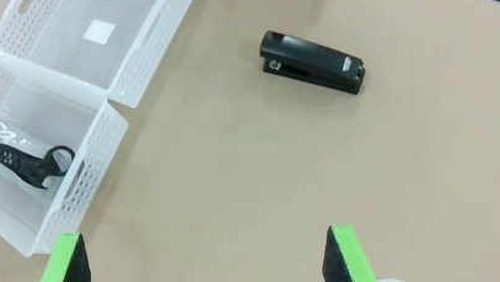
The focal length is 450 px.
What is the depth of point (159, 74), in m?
0.59
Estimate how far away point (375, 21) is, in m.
0.50
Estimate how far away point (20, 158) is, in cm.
51.5
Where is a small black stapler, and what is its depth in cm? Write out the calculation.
Position in the image: (312, 62)
Opposite edges: (260, 49), (364, 77)
Apparent size = √((364 - 260)² + (77 - 49)²) = 108 px
True size ≈ 11.9 cm
Distance from the camera = focal length × true size / apparent size = 450 × 11.9 / 108 = 49.6 cm
